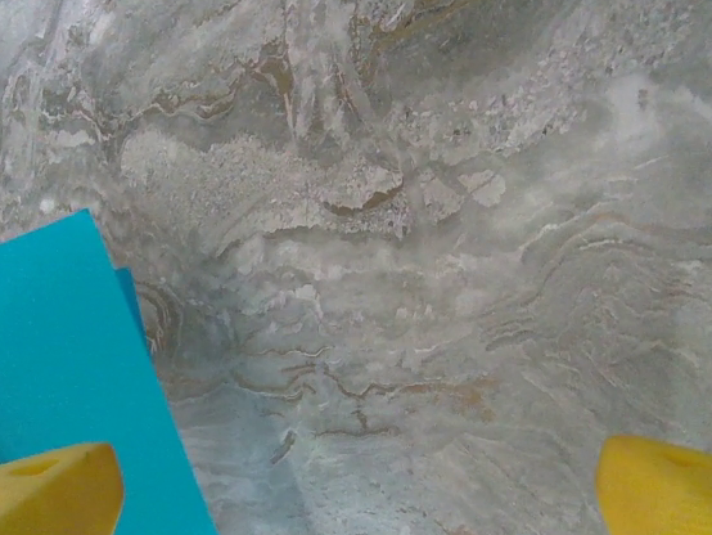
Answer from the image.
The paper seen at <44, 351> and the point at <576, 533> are 19.3 cm apart.
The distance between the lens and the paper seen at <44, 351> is 18.6 cm.
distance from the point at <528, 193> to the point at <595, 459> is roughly 8.1 cm
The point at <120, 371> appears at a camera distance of 18.8 cm.
